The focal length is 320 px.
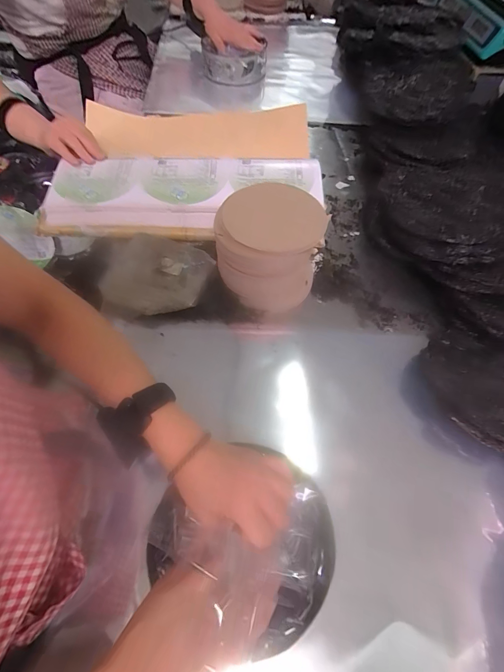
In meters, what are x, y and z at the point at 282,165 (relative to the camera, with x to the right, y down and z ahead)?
(0.059, -0.328, 0.612)

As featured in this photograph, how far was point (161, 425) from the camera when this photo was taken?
0.31 meters

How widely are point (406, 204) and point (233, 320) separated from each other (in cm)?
35.1

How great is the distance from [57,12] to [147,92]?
225 mm

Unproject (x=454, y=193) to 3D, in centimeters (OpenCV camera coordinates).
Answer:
(34.0, -23.8, 53.5)

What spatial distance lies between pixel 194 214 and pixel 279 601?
54.0 cm

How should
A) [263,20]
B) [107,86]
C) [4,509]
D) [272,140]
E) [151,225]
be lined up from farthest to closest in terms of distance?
[263,20]
[107,86]
[272,140]
[151,225]
[4,509]

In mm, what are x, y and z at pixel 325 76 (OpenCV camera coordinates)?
(201, -706, 867)

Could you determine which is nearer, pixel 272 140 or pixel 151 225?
pixel 151 225

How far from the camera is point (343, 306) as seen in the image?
53.5 cm

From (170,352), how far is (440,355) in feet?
1.28

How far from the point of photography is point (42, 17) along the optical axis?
0.70m

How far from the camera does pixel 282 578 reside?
292 mm

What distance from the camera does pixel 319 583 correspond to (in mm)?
301

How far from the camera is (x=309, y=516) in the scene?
32.5 centimetres

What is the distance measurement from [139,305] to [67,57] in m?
0.76

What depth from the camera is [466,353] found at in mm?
452

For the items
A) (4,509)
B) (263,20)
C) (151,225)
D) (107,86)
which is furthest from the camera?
(263,20)

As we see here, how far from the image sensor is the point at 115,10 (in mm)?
773

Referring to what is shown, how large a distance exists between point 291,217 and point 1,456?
1.326 ft

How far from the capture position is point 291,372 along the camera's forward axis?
1.575 feet

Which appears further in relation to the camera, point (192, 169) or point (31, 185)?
point (31, 185)

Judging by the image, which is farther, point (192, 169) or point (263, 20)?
point (263, 20)
